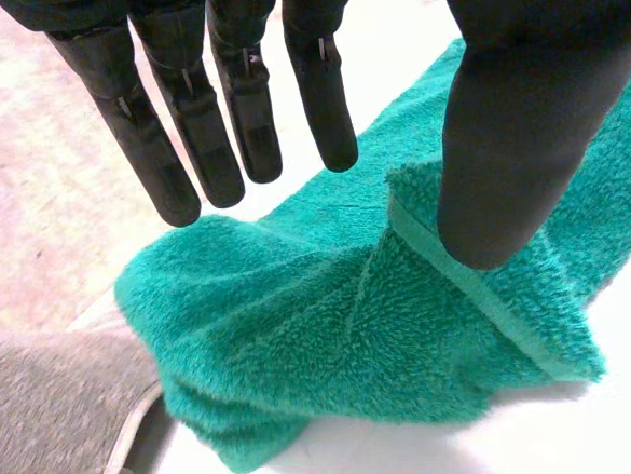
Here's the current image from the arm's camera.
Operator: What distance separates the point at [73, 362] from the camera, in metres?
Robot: 0.247
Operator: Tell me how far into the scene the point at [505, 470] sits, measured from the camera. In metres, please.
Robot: 0.147
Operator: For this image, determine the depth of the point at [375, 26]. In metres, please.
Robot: 0.848
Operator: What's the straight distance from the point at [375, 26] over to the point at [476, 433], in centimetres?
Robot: 84.8
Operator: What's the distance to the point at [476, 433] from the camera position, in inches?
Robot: 6.4
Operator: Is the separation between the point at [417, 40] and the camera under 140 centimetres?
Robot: yes
